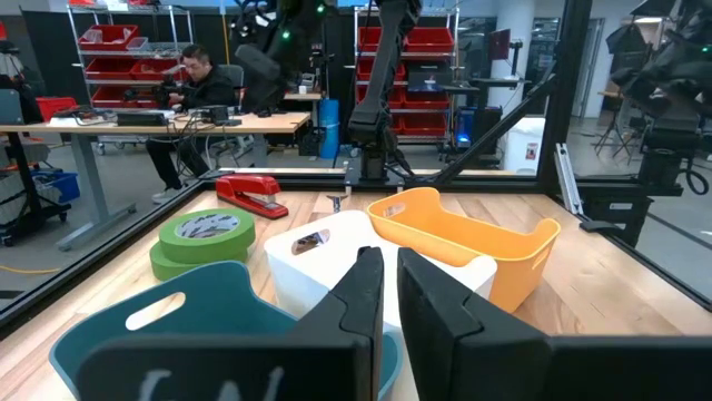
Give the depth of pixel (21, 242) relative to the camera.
I'd say 2.38 meters.
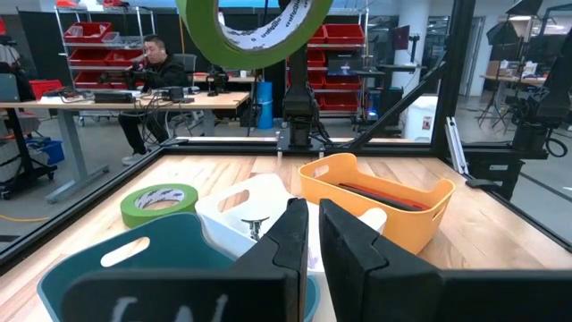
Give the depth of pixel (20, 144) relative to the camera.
I'd say 2.43 meters.
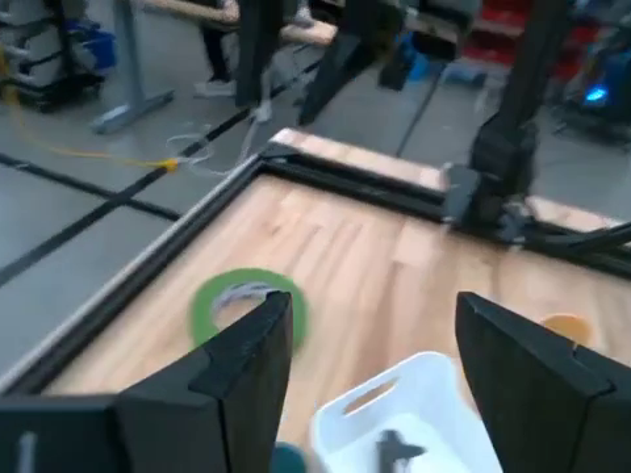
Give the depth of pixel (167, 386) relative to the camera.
I'd say 0.06 meters.
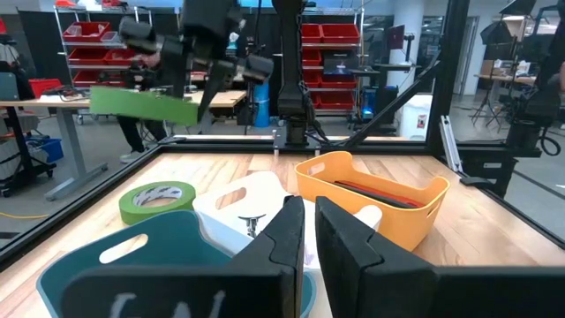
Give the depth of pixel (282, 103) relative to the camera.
I'd say 0.71 meters.
